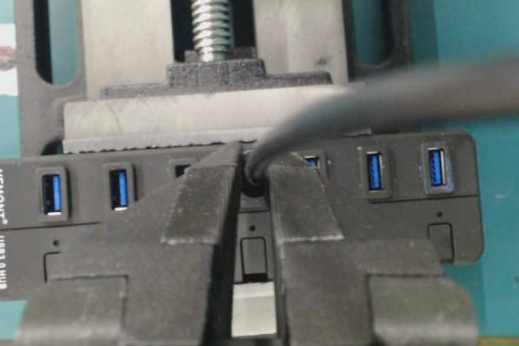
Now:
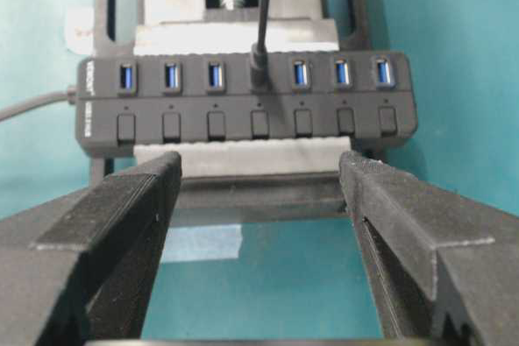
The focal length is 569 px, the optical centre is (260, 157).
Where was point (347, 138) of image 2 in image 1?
hidden
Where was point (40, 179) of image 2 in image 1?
out of view
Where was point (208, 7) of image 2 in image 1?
[178, 35]
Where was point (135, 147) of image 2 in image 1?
hidden
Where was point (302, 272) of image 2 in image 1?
out of view
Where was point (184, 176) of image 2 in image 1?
hidden
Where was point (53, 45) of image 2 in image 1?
out of view
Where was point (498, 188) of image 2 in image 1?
out of view
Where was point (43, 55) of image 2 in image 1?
out of view
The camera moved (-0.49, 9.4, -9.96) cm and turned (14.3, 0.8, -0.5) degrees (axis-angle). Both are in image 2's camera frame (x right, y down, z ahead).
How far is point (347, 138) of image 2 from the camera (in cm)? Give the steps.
In image 1: hidden, so can't triangulate
Depth ≈ 27.4 cm
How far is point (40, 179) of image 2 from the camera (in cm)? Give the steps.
In image 1: out of view, so can't triangulate
Depth ≈ 31.4 cm
